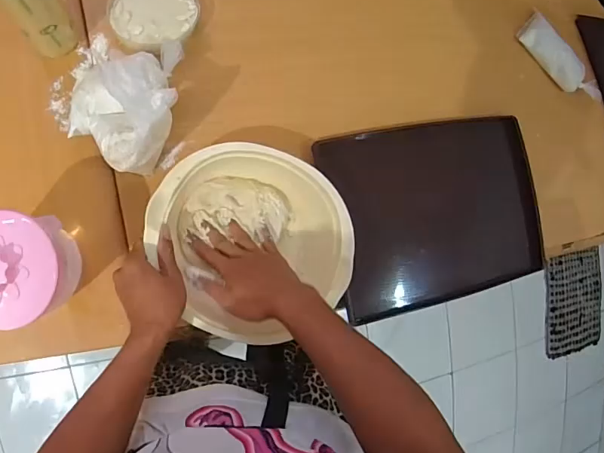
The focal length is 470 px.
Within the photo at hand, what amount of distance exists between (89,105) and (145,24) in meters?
0.141

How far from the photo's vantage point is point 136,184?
0.554 meters

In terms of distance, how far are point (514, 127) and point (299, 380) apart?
521mm

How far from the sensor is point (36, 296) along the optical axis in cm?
38.2

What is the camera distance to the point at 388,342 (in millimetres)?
1417

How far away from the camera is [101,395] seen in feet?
1.207

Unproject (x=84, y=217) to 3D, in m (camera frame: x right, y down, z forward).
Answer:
(-0.269, -0.015, 0.535)

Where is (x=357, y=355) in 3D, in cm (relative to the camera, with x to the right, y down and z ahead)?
(5.5, 11.5, 41.7)

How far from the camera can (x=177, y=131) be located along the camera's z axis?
22.54 inches

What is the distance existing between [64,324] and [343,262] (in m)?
0.353

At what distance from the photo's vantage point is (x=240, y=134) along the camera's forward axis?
0.583 metres

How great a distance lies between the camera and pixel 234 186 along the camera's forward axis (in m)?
0.565

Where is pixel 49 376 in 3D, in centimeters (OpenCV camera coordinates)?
(-73.8, 45.0, 117.9)

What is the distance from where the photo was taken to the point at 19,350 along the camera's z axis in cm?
49.6

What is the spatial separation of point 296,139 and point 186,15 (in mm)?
217

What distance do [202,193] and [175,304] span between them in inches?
5.96

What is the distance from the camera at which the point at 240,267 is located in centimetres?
50.9
